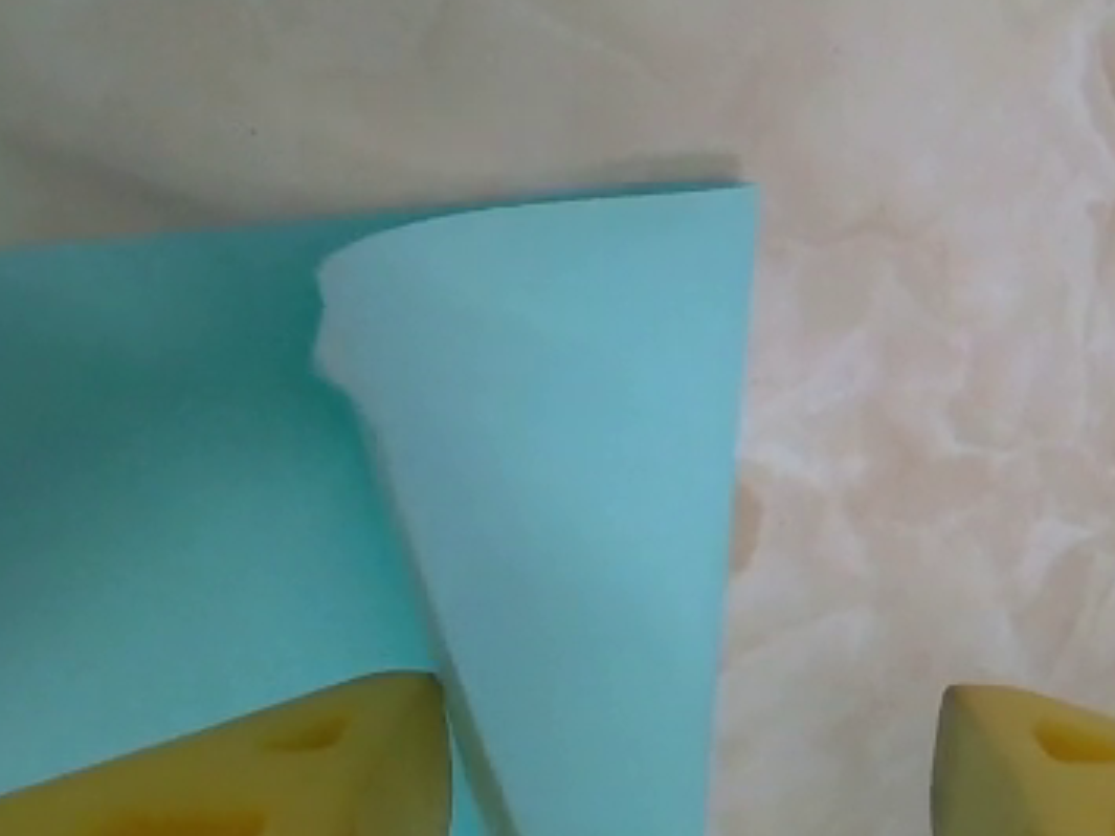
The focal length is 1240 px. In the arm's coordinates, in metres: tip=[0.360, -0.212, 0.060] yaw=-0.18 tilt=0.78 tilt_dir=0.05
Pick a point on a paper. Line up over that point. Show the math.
Paper: at (64, 520)
Spot straight below the gripper: (395, 543)
Gap right in the picture ≈ -0.030 m
Gap up in the picture ≈ 0.012 m
Picture right, in the arm's axes = (cos(yaw), sin(yaw)) = (cos(-0.18), sin(-0.18)) = (0.984, -0.179)
Picture up, in the arm's axes = (-sin(yaw), cos(yaw)) = (0.179, 0.984)
Move = gap right × picture right + gap up × picture up = -0.030 × (0.984, -0.179) + 0.012 × (0.179, 0.984) = (-0.027, 0.017) m
New position = tip + move = (0.360, -0.212) + (-0.027, 0.017) = (0.333, -0.195) m
Distance to move = √((-0.027)² + 0.017²) = 0.032 m
Lined up already (within 0.02 m)? 0.032 ≥ 0.02, so no
